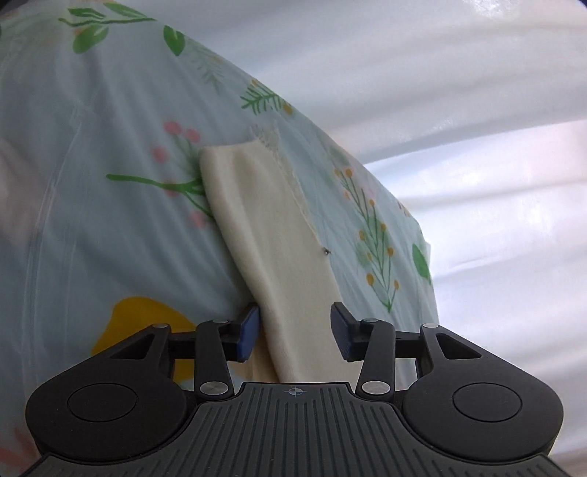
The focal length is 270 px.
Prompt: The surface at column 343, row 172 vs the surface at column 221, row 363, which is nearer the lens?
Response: The surface at column 221, row 363

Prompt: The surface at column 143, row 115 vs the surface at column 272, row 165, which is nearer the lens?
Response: The surface at column 143, row 115

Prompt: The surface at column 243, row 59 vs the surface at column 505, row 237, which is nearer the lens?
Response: The surface at column 243, row 59

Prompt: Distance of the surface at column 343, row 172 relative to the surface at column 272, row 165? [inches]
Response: About 5.2 inches

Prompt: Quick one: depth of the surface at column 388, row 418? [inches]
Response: About 1.9 inches

